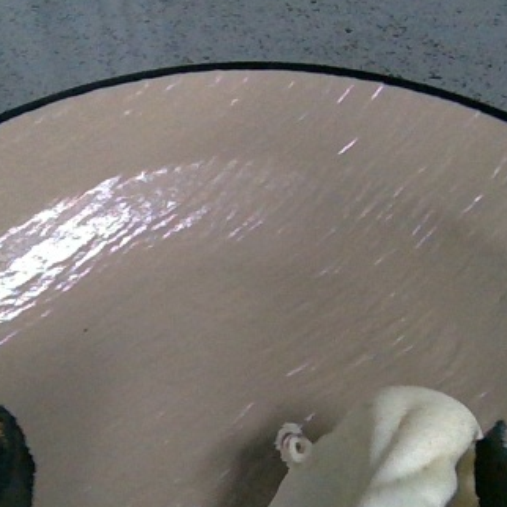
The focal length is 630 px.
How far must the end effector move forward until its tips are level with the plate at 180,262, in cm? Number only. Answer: 7.5
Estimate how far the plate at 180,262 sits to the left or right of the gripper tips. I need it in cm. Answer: 1.2 left
